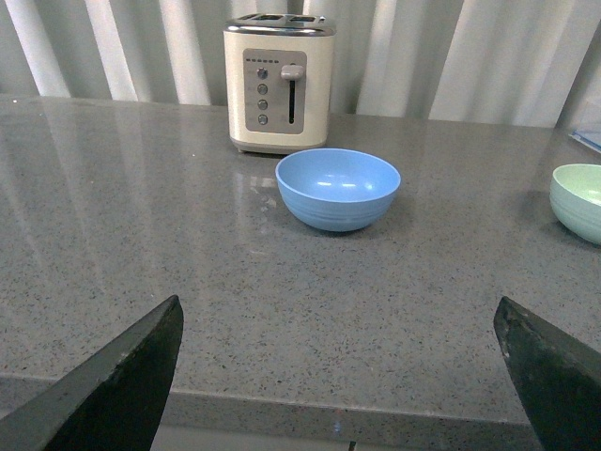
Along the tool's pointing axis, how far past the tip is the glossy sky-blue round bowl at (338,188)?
35.2 cm
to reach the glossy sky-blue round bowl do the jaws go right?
yes
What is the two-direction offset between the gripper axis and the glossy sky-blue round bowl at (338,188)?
3.9 cm to the right and 11.8 cm down
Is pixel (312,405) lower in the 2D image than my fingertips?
yes
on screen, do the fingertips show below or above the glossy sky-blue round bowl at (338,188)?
below
